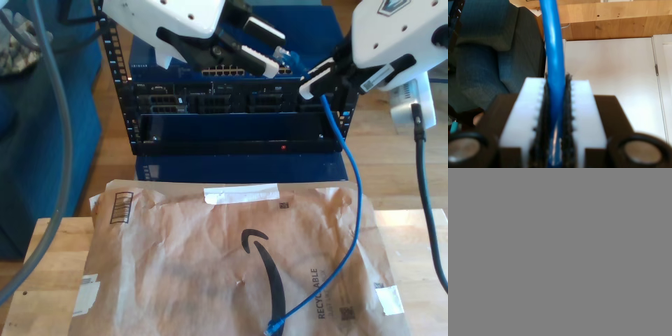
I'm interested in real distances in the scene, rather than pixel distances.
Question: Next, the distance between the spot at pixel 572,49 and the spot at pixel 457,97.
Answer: About 1.07 metres

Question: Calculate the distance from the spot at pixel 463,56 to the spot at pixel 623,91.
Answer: About 1.25 metres

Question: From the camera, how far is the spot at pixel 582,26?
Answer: About 2.03 metres

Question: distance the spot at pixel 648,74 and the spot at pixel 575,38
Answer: About 0.74 metres

